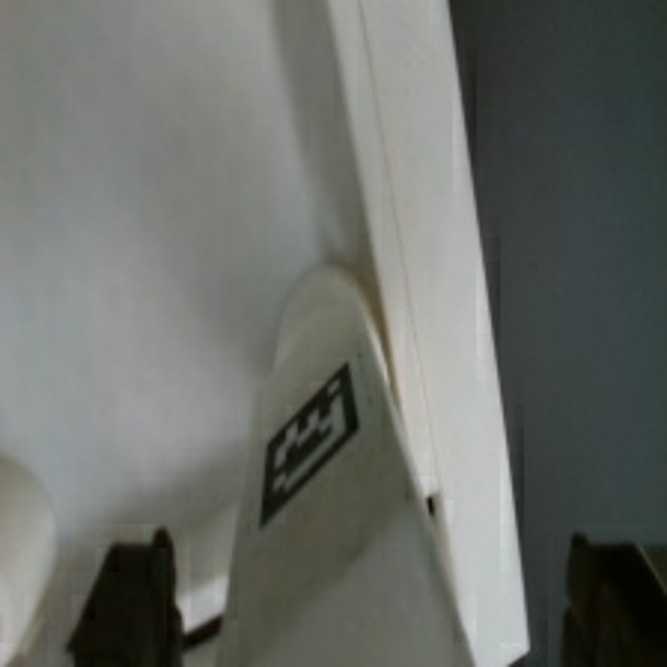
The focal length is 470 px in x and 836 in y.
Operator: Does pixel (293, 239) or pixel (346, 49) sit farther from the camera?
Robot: Pixel (293, 239)
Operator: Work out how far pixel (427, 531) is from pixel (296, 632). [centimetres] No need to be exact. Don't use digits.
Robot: Two centimetres
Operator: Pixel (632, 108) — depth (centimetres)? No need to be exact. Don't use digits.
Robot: Sixteen centimetres
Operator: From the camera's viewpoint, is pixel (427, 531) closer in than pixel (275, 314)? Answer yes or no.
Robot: Yes
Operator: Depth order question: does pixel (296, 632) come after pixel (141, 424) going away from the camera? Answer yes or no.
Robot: No
